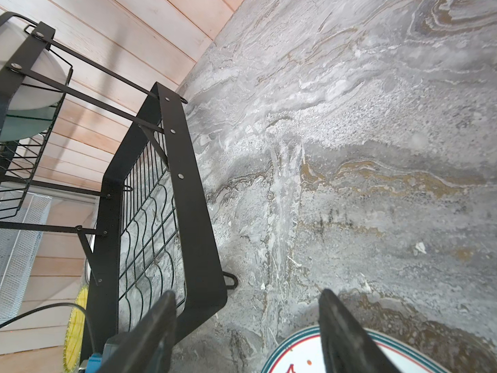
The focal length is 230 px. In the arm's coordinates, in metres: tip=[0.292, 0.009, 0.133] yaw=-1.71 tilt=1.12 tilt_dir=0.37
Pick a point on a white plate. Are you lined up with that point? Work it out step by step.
White plate: at (295, 361)
Going straight down, the gripper lands at: (359, 294)
Error right in the image ≈ -0.048 m
Error up in the image ≈ -0.042 m
Image right, in the arm's axes = (cos(yaw), sin(yaw)) = (cos(-1.71), sin(-1.71)) = (-0.139, -0.990)
Image up, in the arm's axes = (-sin(yaw), cos(yaw)) = (0.990, -0.139)
Move = error right * image right + error up * image up = -0.048 * (-0.139, -0.990) + (-0.042) * (0.990, -0.139) = (-0.035, 0.053) m
Target = tip + move = (0.292, 0.009) + (-0.035, 0.053) = (0.257, 0.062) m
Distance to move = sqrt((-0.035)^2 + 0.053^2) = 0.064 m
Lined up (within 0.02 m)? 0.064 >= 0.02, so no
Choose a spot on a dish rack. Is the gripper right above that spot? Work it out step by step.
Dish rack: at (154, 236)
Going straight down, the gripper lands at: (359, 294)
Error right in the image ≈ -0.317 m
Error up in the image ≈ 0.081 m
Image right, in the arm's axes = (cos(yaw), sin(yaw)) = (cos(-1.71), sin(-1.71)) = (-0.139, -0.990)
Image up, in the arm's axes = (-sin(yaw), cos(yaw)) = (0.990, -0.139)
Move = error right * image right + error up * image up = -0.317 * (-0.139, -0.990) + 0.081 * (0.990, -0.139) = (0.124, 0.303) m
Target = tip + move = (0.292, 0.009) + (0.124, 0.303) = (0.416, 0.312) m
Distance to move = sqrt(0.124^2 + 0.303^2) = 0.327 m
Lined up (within 0.02 m)? 0.327 >= 0.02, so no
